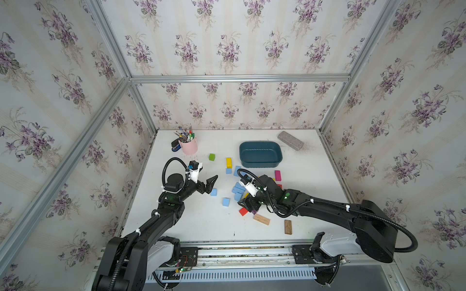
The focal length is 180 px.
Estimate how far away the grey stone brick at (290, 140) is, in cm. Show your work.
Endpoints: (279, 133), (302, 147)
Real size ≈ 16.5 cm
Size in pixels = √((302 - 279)² + (147 - 133)²) = 27 px
Depth = focal length · real size / size in pixels = 180 · 16.5 / 27 = 110.0 cm
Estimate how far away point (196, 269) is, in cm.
72.1
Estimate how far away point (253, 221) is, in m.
0.845
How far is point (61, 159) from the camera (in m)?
0.592
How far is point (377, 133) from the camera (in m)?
0.834
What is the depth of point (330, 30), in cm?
82.3
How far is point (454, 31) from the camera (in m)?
0.552
